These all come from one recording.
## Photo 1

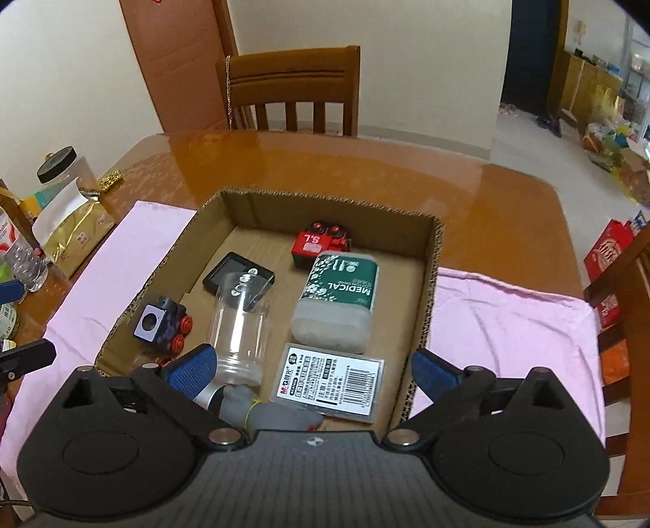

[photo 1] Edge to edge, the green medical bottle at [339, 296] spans 2.3 inches.
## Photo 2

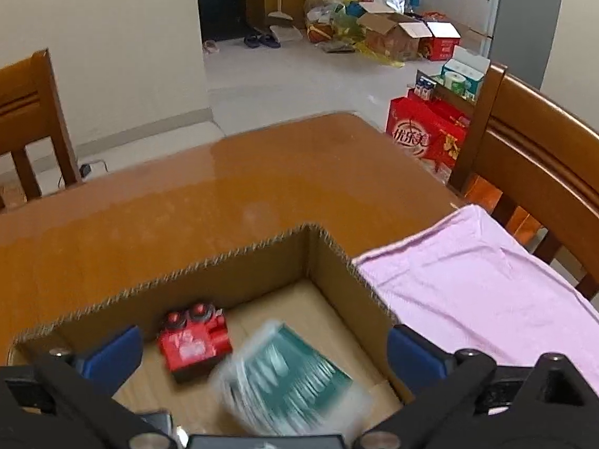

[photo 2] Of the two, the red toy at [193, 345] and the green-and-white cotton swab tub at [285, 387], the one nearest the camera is the green-and-white cotton swab tub.
